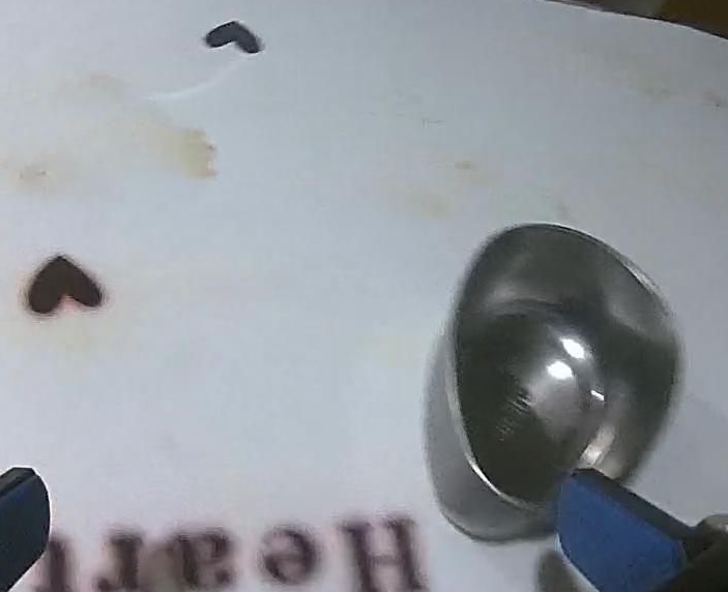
Range to the surface at [670, 33]? Reply in plain English.
Depth: 19.9 inches.
Next: the surface at [613, 204] or the surface at [433, 296], which is closer to the camera? Reply in plain English.
The surface at [433, 296] is closer to the camera.
Of the two, the surface at [620, 62] and the surface at [136, 298], which is closest to the camera? Reply in plain English.
I'd say the surface at [136, 298].
Camera-to-surface at [576, 127] range? Reply in plain English.
Its depth is about 15.2 inches.
What's the distance between the surface at [433, 296] and the surface at [620, 62]? Reply in plain English.
Straight line: 10.0 inches.
the depth at the surface at [471, 480]? Reply in plain English.
Depth: 8.4 inches.
how far away is the surface at [136, 298] from the surface at [576, 127]
Reply in plain English.
Around 9.7 inches.
